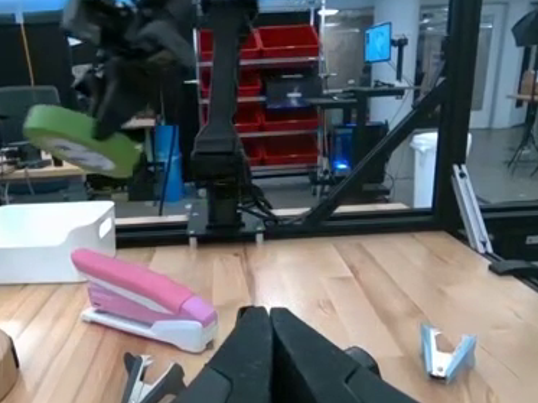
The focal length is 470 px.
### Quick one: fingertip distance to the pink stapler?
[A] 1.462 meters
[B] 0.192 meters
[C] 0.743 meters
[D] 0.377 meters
[D]

